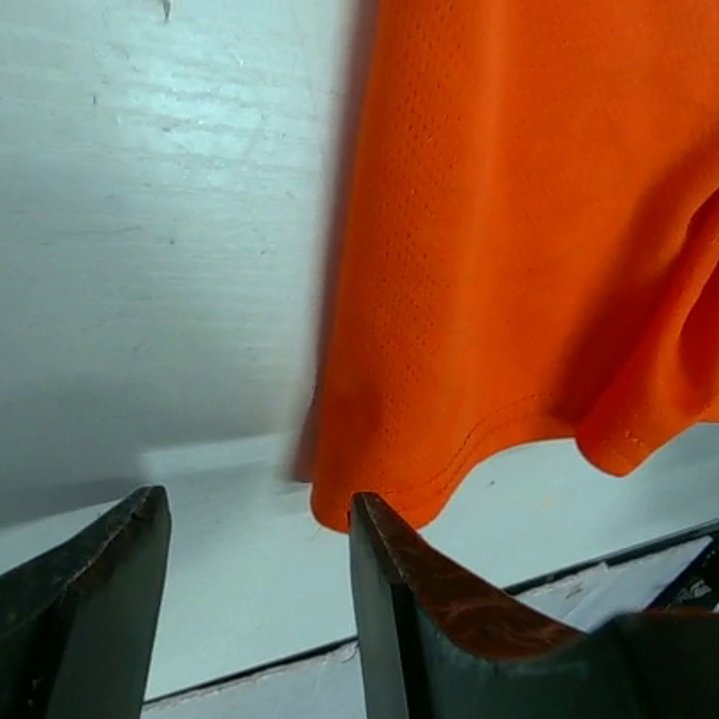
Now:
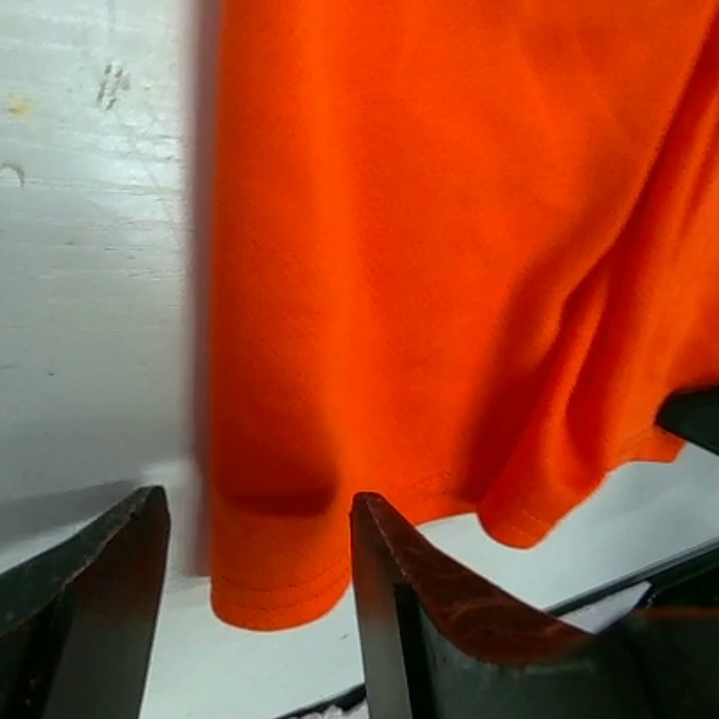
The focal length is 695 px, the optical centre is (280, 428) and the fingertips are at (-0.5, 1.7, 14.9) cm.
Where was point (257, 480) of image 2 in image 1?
[376, 381]
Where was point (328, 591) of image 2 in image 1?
[435, 498]
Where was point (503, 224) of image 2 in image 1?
[646, 119]
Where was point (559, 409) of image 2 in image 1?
[676, 326]
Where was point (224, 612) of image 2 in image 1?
[325, 517]
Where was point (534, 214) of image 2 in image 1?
[679, 110]
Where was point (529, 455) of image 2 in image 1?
[638, 375]
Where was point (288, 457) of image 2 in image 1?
[408, 354]
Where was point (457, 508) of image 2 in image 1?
[554, 431]
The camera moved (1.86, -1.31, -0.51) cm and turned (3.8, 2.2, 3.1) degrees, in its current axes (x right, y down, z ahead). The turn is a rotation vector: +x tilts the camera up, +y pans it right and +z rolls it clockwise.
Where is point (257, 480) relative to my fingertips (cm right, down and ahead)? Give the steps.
In image 1: (376, 381)
Lens distortion: small
With the camera's turn undone = (376, 381) rotated by (-3.8, -2.2, -3.1) degrees = (347, 423)
Disparity in x = 347 - 257 = 90 px
Pixels from centre = 347 - 280 = 67 px
Depth = (focal length * move right - pixels from centre * move ahead) / disparity = (695 * 1.86 - 67 * (-0.51)) / 90 = (1292.7 - (-34.17)) / 90 = 1326.87 / 90 = 14.7 cm
Right of the camera = (x - centre x) * depth / focal length = (257 - 280) * 14.7 / 695 = -0.5 cm
Down from the camera = (y - centre y) * depth / focal length = (480 - 428) * 14.7 / 695 = 1.1 cm
From the fingertips = (right, down, depth) - fingertips = (-0.5, 1.1, 14.7) - (-0.5, 1.7, 14.9) = (0.0, -0.6, -0.2) cm
Between the fingers? yes
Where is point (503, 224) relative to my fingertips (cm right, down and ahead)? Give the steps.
In image 1: (646, 119)
Lens distortion: small
With the camera's turn undone = (646, 119) rotated by (-3.8, -2.2, -3.1) degrees = (588, 160)
Disparity in x = 588 - 503 = 85 px
Pixels from centre = 588 - 280 = 308 px
Depth = (focal length * move right - pixels from centre * move ahead) / disparity = (695 * 1.86 - 308 * (-0.51)) / 85 = (1292.7 - (-157.08)) / 85 = 1449.78 / 85 = 17.1 cm
Right of the camera = (x - centre x) * depth / focal length = (503 - 280) * 17.1 / 695 = 5.5 cm
Down from the camera = (y - centre y) * depth / focal length = (224 - 428) * 17.1 / 695 = -5.0 cm
From the fingertips = (right, down, depth) - fingertips = (5.5, -5.0, 17.1) - (-0.5, 1.7, 14.9) = (6.0, -6.7, 2.2) cm
Between the fingers? no
